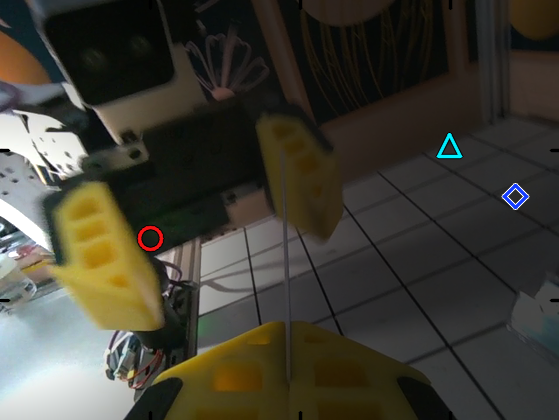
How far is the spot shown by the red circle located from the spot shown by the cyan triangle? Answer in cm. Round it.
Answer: 68cm
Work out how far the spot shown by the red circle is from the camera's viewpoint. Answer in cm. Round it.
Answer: 19cm
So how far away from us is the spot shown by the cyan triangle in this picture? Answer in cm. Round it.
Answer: 70cm
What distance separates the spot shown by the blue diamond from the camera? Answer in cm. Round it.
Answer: 51cm
